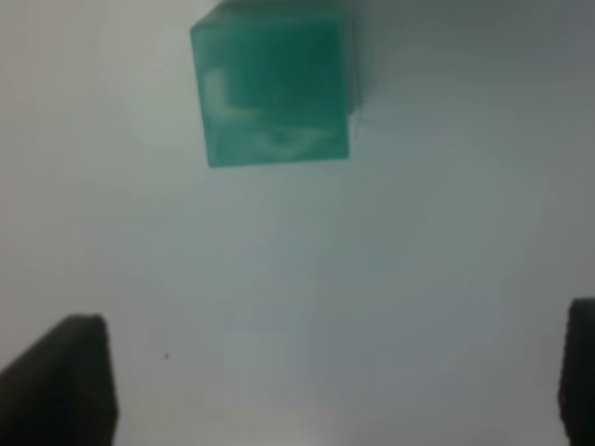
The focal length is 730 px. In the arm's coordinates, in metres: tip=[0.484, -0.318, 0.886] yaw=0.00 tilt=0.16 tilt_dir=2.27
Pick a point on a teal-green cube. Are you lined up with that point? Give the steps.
Teal-green cube: at (269, 54)
Going straight down, the gripper lands at: (340, 148)
Offset right in the image ~ -0.019 m
Offset up in the image ~ 0.035 m
Image right, in the arm's axes = (cos(yaw), sin(yaw)) = (cos(0.00), sin(0.00)) = (1.000, 0.000)
Image up, in the arm's axes = (-sin(yaw), cos(yaw)) = (0.000, 1.000)
Move = offset right * image right + offset up * image up = -0.019 * (1.000, 0.000) + 0.035 * (0.000, 1.000) = (-0.019, 0.035) m
New position = tip + move = (0.484, -0.318) + (-0.019, 0.035) = (0.465, -0.283) m
Length of the move = sqrt((-0.019)**2 + 0.035**2) = 0.040 m
Lined up (within 0.02 m)? 0.040 >= 0.02, so no
